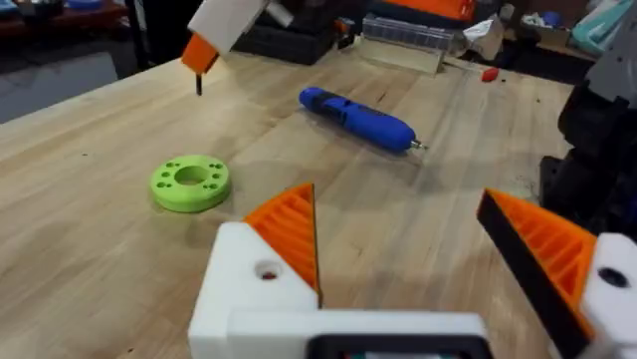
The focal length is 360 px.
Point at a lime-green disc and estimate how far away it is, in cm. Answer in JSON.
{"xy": [191, 179], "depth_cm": 44.4}
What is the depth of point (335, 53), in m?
0.86
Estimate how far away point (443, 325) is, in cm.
10.8
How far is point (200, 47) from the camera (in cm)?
27.3
